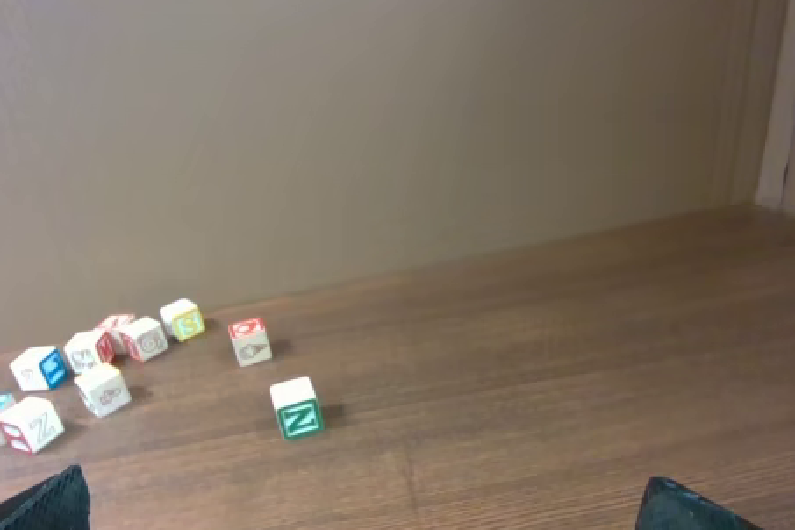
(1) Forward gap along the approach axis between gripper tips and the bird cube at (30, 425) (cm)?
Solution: Something like 28.0 centimetres.
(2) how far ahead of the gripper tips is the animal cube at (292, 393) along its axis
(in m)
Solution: Roughly 0.269 metres.
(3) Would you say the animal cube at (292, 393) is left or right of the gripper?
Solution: For the animal cube at (292, 393), it's left.
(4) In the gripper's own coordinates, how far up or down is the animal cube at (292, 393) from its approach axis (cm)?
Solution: You'd move 16.2 centimetres down.
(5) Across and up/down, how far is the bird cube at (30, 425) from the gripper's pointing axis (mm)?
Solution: You'd move 257 millimetres to the left and 200 millimetres down.
